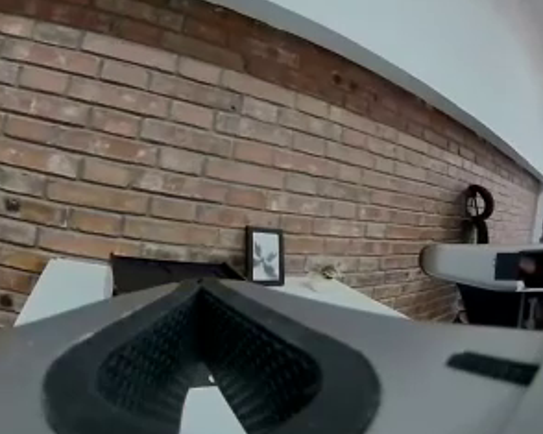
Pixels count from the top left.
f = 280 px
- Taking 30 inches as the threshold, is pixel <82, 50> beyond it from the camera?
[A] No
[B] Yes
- A
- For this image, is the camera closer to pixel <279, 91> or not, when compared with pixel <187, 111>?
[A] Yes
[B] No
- B
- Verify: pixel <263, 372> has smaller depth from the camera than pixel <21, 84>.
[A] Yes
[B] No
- A
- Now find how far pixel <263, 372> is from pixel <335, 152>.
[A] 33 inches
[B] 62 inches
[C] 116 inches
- A
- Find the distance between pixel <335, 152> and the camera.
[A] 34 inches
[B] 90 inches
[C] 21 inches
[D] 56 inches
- A
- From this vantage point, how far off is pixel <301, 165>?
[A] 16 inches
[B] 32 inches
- B
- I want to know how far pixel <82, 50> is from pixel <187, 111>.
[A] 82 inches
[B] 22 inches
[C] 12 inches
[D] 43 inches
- C
